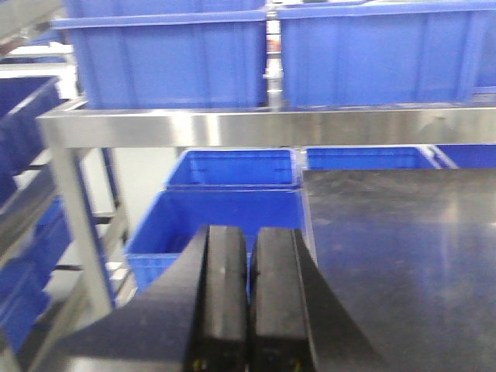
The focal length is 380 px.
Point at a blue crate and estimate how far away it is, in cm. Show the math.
Pixel: (374, 52)
Endpoints: (282, 55), (481, 49)
Size in pixels = √((481 - 282)² + (55 - 49)²) = 199 px
Real size ≈ 32.8 cm
Distance = focal length × real size / size in pixels = 380 × 32.8 / 199 = 62.6 cm
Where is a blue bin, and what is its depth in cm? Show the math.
Pixel: (176, 213)
Endpoints: (125, 250), (293, 190)
Size in pixels = √((293 - 125)² + (250 - 190)²) = 178 px
Real size ≈ 49.2 cm
Distance = focal length × real size / size in pixels = 380 × 49.2 / 178 = 105.0 cm
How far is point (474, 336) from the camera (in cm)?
32.9
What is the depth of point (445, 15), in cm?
61.5
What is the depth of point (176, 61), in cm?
65.5
